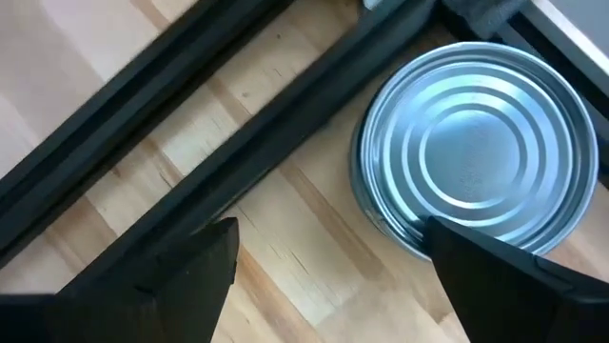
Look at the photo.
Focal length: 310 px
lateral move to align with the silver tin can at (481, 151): 48 millimeters right.
